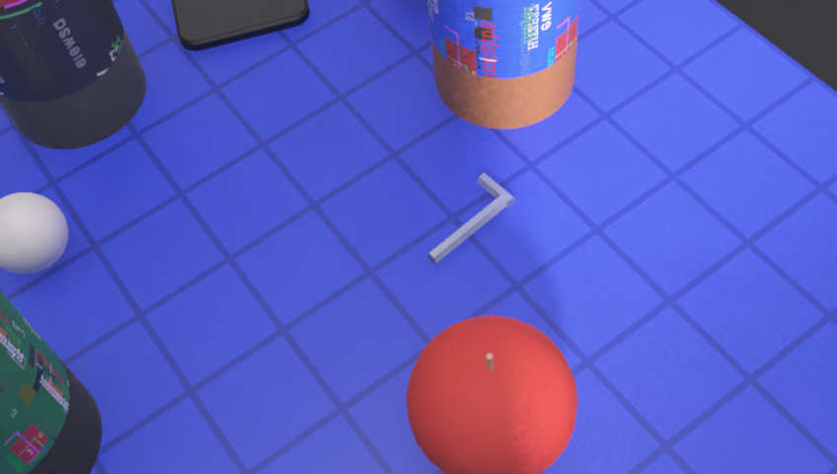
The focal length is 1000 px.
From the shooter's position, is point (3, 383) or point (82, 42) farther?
point (82, 42)

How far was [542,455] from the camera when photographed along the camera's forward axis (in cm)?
38.8

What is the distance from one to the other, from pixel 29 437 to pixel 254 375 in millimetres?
105

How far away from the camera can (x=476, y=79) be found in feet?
1.636

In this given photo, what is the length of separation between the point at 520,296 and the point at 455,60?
0.398 feet

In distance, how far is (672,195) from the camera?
0.497 metres

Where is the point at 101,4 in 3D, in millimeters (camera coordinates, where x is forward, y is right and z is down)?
(499, -158, -116)

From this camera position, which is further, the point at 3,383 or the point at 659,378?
the point at 659,378

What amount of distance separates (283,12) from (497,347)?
27.3cm

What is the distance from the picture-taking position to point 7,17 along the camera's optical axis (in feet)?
1.510

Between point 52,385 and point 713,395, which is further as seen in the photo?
point 713,395

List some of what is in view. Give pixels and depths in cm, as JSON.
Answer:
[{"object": "hex key", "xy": [477, 219], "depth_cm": 49.1}]

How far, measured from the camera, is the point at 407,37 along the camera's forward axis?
567 mm

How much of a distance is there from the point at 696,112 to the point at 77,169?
32.8cm

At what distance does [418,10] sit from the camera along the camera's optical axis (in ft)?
1.896

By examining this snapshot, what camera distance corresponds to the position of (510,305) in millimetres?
471

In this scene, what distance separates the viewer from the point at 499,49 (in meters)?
0.476

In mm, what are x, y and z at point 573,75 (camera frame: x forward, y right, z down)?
(532, 82, -85)
